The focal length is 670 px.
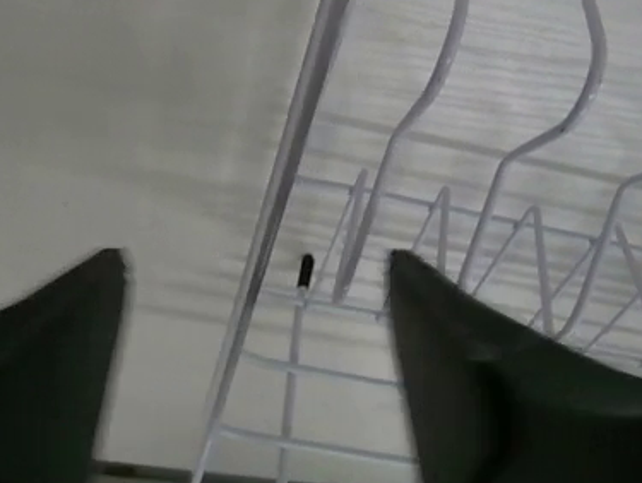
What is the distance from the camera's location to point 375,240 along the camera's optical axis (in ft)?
0.918

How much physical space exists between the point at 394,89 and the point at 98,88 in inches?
4.08

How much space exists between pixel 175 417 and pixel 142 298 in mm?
98

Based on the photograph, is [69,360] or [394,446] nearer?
[69,360]

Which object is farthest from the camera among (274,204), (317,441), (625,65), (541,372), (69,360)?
(317,441)

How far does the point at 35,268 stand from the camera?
0.291 metres

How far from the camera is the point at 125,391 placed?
35.6cm

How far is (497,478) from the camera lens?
3.61 inches

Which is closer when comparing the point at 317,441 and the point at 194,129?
the point at 194,129

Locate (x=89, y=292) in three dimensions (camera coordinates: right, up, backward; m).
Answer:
(-0.047, -0.010, -0.134)

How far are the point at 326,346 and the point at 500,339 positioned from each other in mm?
235

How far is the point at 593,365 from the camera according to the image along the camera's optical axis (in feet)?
0.289

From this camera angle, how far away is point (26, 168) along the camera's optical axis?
25.2 centimetres

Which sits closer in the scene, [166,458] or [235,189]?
[235,189]

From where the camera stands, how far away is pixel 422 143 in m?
0.246

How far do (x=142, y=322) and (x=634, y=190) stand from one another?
0.219 meters

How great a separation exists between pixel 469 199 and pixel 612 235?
0.062 meters

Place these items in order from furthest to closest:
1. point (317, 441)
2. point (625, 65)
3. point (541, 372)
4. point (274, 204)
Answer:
point (317, 441), point (274, 204), point (625, 65), point (541, 372)

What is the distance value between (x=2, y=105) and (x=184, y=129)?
0.217 feet

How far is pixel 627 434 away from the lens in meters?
0.057

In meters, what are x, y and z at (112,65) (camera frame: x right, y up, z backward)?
(-0.072, 0.060, -0.222)

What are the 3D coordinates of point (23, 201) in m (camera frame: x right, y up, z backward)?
(-0.121, 0.016, -0.264)

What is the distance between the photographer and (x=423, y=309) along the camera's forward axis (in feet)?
0.425
